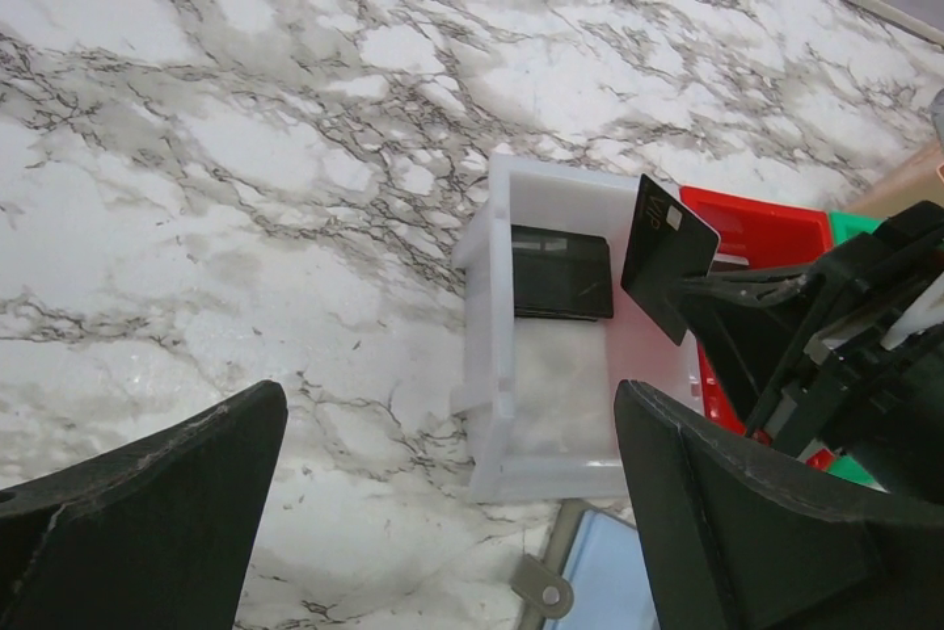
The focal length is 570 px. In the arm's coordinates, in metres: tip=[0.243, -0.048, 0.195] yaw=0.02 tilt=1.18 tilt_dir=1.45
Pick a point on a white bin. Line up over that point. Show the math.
White bin: pixel (546, 368)
Going straight down, the gripper lands at: (359, 445)
Gap right in the picture ≈ 0.116 m
Gap up in the picture ≈ 0.052 m
Picture right, in the arm's axes = (cos(yaw), sin(yaw)) = (cos(0.02), sin(0.02)) = (1.000, 0.020)
Picture up, in the arm's axes = (-sin(yaw), cos(yaw)) = (-0.020, 1.000)
Move = gap right × picture right + gap up × picture up = 0.116 × (1.000, 0.020) + 0.052 × (-0.020, 1.000) = (0.115, 0.054) m
Goal = tip + move = (0.243, -0.048) + (0.115, 0.054) = (0.358, 0.006) m
Length of the move = √(0.115² + 0.054²) = 0.127 m
Lined up before moving (within 0.02 m)? 0.127 ≥ 0.02, so no
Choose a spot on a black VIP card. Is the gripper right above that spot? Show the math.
Black VIP card: pixel (673, 239)
Going straight down, the gripper lands at: (359, 445)
Gap right in the picture ≈ 0.129 m
Gap up in the picture ≈ 0.091 m
Picture right, in the arm's axes = (cos(yaw), sin(yaw)) = (cos(0.02), sin(0.02)) = (1.000, 0.020)
Picture up, in the arm's axes = (-sin(yaw), cos(yaw)) = (-0.020, 1.000)
Move = gap right × picture right + gap up × picture up = 0.129 × (1.000, 0.020) + 0.091 × (-0.020, 1.000) = (0.127, 0.094) m
Goal = tip + move = (0.243, -0.048) + (0.127, 0.094) = (0.370, 0.046) m
Length of the move = √(0.127² + 0.094²) = 0.158 m
Lined up (within 0.02 m)? 0.158 ≥ 0.02, so no
